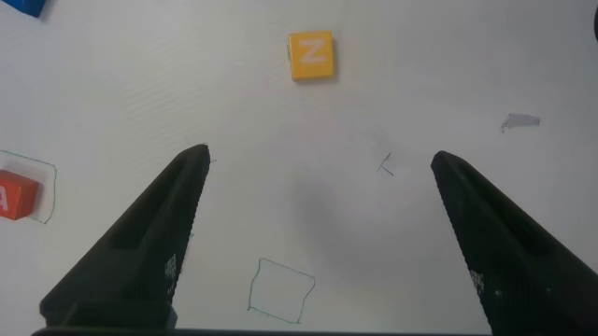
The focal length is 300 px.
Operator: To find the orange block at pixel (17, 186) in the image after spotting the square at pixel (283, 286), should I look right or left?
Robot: Left
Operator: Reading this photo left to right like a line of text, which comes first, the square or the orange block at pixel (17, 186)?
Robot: The orange block
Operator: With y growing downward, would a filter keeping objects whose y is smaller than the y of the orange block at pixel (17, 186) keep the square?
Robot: No
